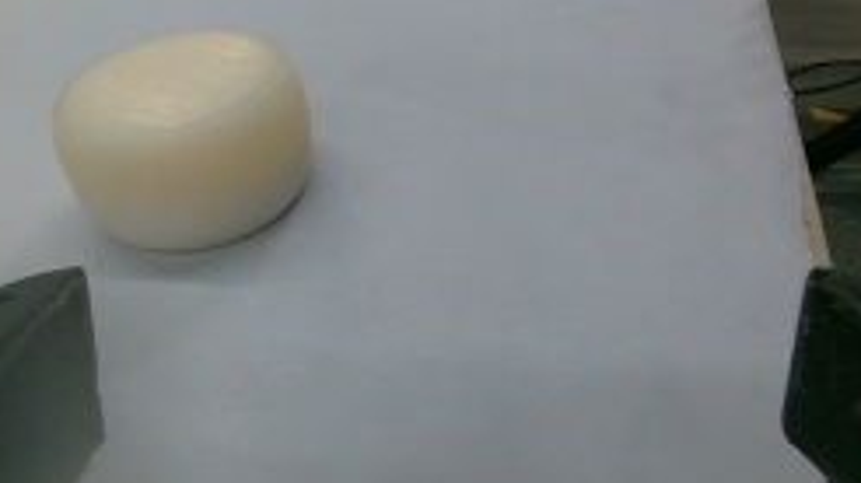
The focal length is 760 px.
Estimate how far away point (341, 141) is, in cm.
23.4
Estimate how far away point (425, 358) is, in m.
0.166
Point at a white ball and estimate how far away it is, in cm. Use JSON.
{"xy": [180, 117], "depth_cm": 18.3}
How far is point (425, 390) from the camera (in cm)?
16.0
